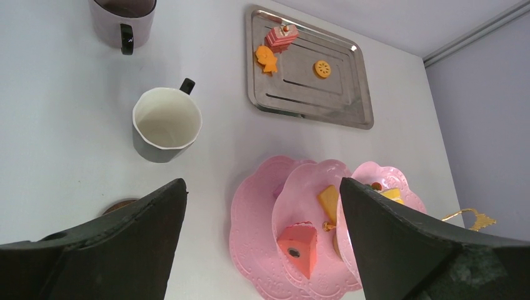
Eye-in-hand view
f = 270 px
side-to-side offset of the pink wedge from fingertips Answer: right 44 mm
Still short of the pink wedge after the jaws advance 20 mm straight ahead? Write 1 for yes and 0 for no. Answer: 1
